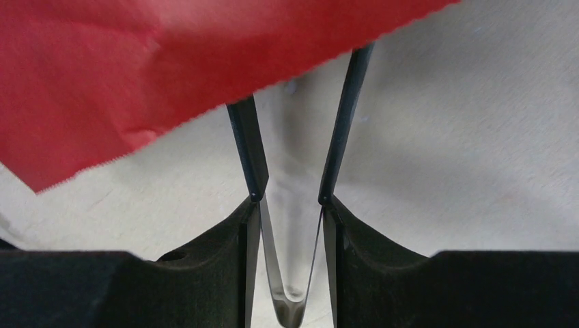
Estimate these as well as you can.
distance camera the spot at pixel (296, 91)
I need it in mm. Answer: Around 140 millimeters.
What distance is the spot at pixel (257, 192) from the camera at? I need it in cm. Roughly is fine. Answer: 13 centimeters or so.
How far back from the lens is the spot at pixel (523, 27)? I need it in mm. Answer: It's roughly 115 millimeters from the lens.
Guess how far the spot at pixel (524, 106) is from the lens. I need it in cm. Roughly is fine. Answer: 13 centimeters, roughly.
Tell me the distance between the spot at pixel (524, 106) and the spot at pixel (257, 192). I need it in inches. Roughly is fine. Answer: Just about 5 inches.
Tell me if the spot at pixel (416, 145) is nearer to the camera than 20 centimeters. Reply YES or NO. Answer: YES.
